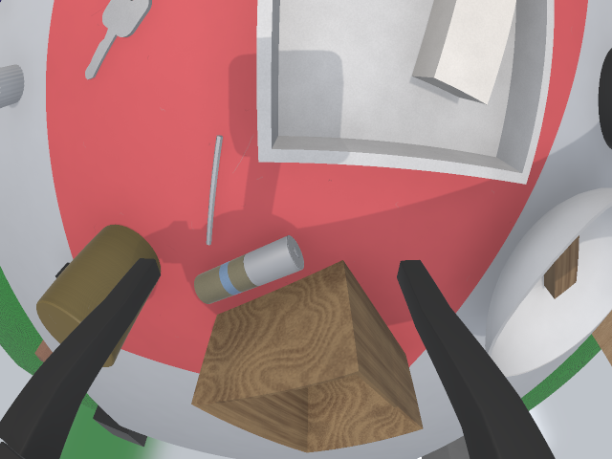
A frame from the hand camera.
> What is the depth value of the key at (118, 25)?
90 millimetres.
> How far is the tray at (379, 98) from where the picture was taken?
117 millimetres.
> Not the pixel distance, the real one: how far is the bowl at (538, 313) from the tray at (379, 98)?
242 millimetres.
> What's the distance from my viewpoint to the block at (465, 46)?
79 millimetres.
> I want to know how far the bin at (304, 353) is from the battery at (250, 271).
54 millimetres.
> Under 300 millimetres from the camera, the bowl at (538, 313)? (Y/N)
Y.
